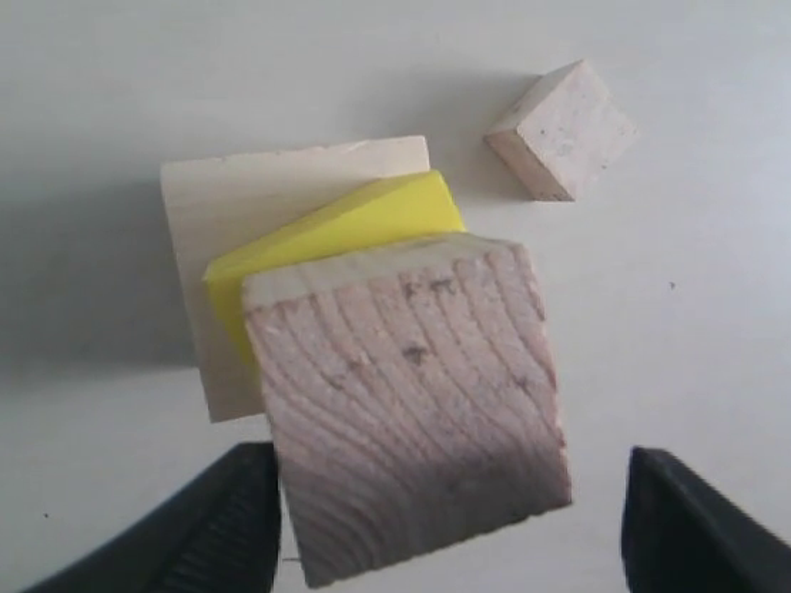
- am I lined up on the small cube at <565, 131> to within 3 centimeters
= no
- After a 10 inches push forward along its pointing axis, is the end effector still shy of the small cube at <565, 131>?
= no
